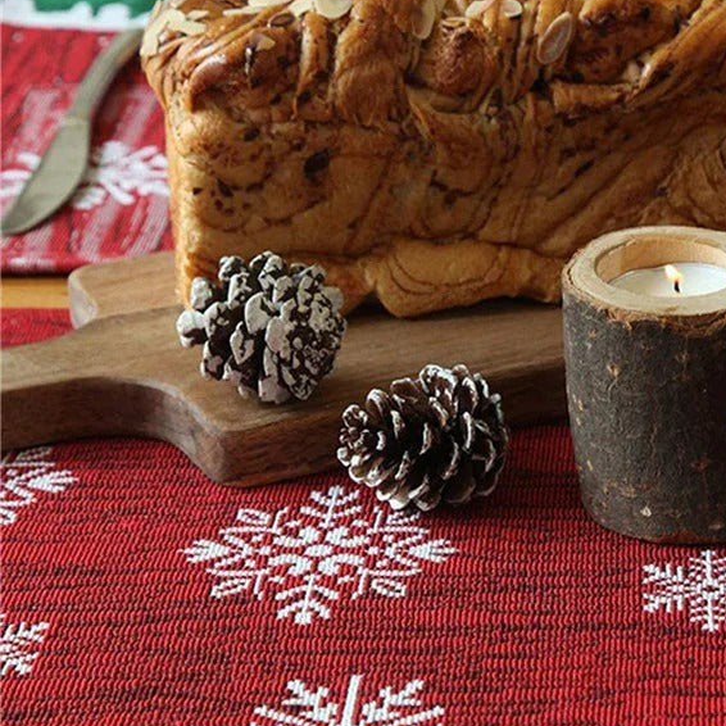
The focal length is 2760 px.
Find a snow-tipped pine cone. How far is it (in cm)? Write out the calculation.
Pixel: (427, 439)
Endpoints: (339, 454), (504, 426)
Size in pixels = √((504 - 339)² + (454 - 426)²) = 167 px
Actual size ≈ 4.9 cm
Distance from the camera = focal length · actual size / size in pixels = 2760 · 4.9 / 167 = 81.0 cm
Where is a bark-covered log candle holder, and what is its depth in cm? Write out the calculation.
Pixel: (681, 389)
Endpoints: (650, 227), (709, 540)
Size in pixels = √((709 - 650)² + (540 - 227)²) = 319 px
Actual size ≈ 9.1 cm
Distance from the camera = focal length · actual size / size in pixels = 2760 · 9.1 / 319 = 78.7 cm
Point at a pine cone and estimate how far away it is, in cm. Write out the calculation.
Pixel: (266, 326)
Endpoints: (190, 303), (337, 346)
Size in pixels = √((337 - 190)² + (346 - 303)²) = 153 px
Actual size ≈ 4.6 cm
Distance from the camera = focal length · actual size / size in pixels = 2760 · 4.6 / 153 = 83.0 cm
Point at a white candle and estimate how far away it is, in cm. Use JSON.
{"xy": [676, 280], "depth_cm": 79.6}
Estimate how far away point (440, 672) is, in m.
0.748
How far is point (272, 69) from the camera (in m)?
0.837
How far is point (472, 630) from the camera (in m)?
0.765
